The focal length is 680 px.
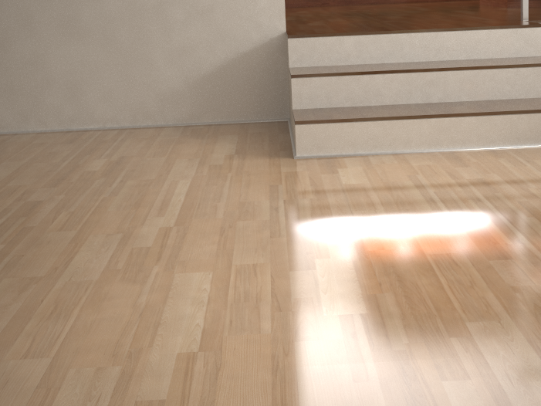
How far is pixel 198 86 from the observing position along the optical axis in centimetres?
336

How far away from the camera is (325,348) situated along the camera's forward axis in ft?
4.52

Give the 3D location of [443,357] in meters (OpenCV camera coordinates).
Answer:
(0.32, 0.28, 1.33)

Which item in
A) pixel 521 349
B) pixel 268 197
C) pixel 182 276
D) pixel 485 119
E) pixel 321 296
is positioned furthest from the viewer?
pixel 485 119

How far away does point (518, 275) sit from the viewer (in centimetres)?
163

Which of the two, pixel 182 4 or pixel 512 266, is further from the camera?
pixel 182 4

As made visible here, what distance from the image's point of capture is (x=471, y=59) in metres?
3.08

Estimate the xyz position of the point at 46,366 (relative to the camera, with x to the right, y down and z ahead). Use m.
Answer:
(-0.42, 0.30, 1.38)

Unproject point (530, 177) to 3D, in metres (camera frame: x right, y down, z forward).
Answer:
(0.89, -0.09, 2.33)

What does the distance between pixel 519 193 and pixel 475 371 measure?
1042 mm

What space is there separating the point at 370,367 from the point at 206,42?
7.59 feet

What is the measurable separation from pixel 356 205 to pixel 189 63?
5.02 feet

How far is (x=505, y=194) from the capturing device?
2.17 meters

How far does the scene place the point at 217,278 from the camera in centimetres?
170

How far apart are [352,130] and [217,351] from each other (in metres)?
1.46

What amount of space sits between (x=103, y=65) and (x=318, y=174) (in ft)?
4.70

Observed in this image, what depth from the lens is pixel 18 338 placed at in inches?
58.3

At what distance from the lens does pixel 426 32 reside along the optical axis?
3.04m

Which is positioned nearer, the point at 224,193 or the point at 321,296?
the point at 321,296

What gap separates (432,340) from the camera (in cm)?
138

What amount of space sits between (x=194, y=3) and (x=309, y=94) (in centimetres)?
83

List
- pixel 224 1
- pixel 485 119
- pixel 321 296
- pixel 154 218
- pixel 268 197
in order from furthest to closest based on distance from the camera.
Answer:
1. pixel 224 1
2. pixel 485 119
3. pixel 268 197
4. pixel 154 218
5. pixel 321 296

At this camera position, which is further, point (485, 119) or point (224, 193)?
point (485, 119)
